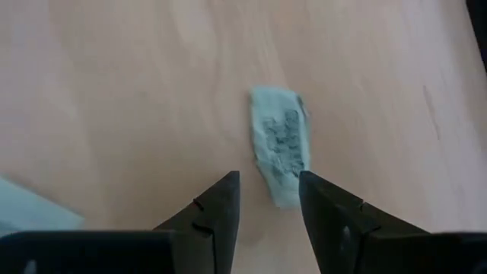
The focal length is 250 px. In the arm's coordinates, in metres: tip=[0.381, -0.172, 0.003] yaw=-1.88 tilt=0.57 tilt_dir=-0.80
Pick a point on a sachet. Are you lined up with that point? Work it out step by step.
Sachet: pixel (281, 143)
Spot straight below the gripper: (262, 180)
Gap right in the image ≈ 0.009 m
Gap up in the image ≈ 0.018 m
Image right, in the arm's axes = (cos(yaw), sin(yaw)) = (cos(-1.88), sin(-1.88)) = (-0.304, -0.953)
Image up, in the arm's axes = (-sin(yaw), cos(yaw)) = (0.953, -0.304)
Move = gap right × image right + gap up × image up = 0.009 × (-0.304, -0.953) + 0.018 × (0.953, -0.304) = (0.014, -0.014) m
Target = tip + move = (0.381, -0.172) + (0.014, -0.014) = (0.395, -0.186) m
Distance to move = √(0.014² + (-0.014)²) = 0.01980 m
Lined up (within 0.02 m)? 0.01980 < 0.02, so yes
